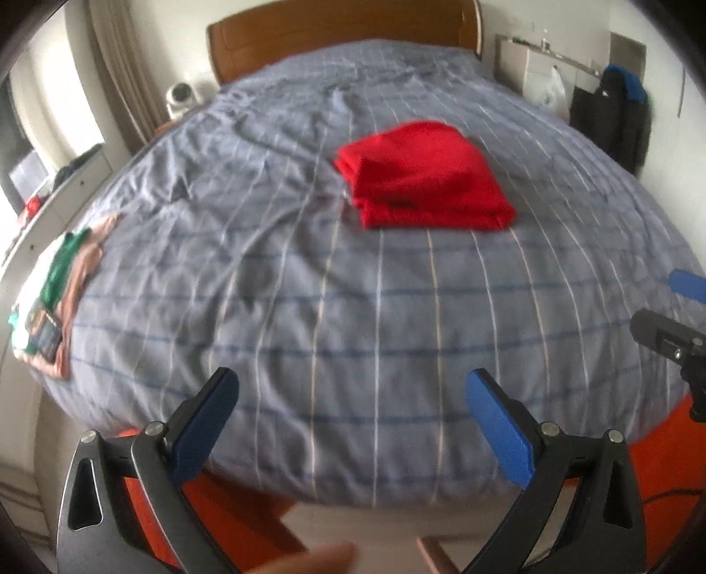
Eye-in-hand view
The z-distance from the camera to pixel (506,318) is 8.1 in.
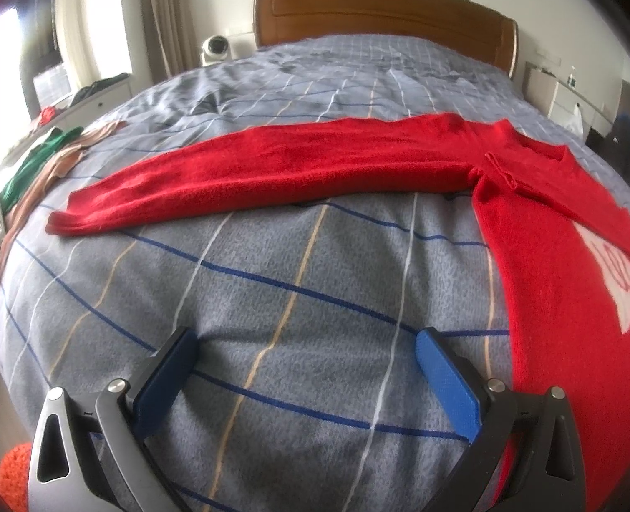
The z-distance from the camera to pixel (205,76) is 19.5 in.
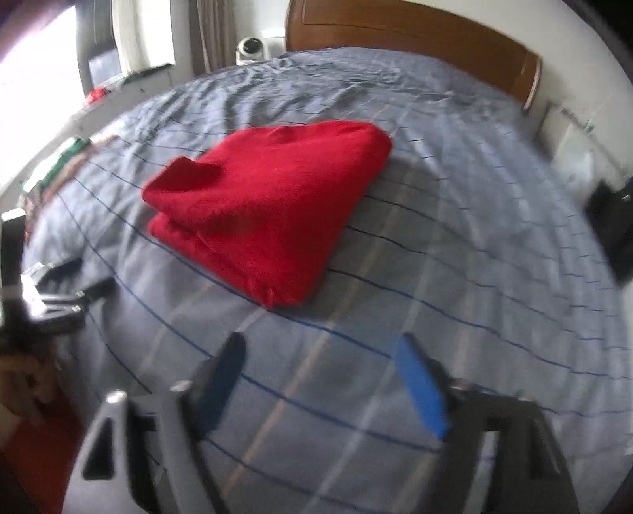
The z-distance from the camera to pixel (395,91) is 24.7 in.
